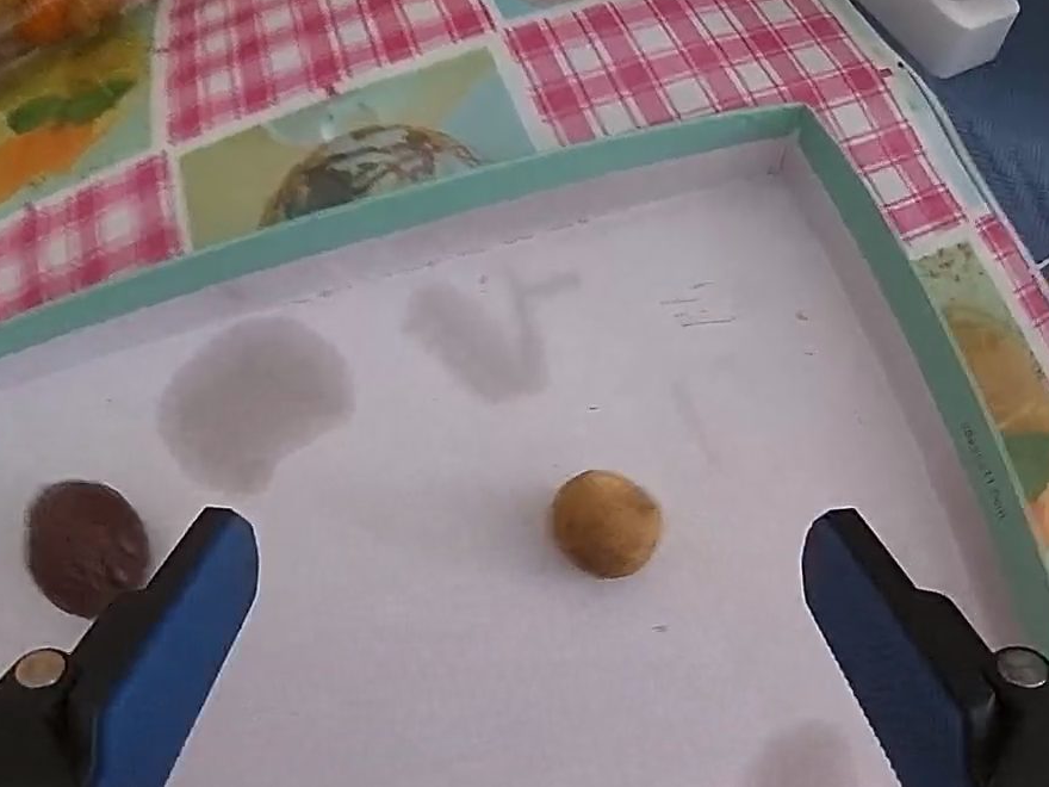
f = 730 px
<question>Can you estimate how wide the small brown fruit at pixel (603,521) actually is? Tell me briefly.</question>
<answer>About 2.5 cm.</answer>
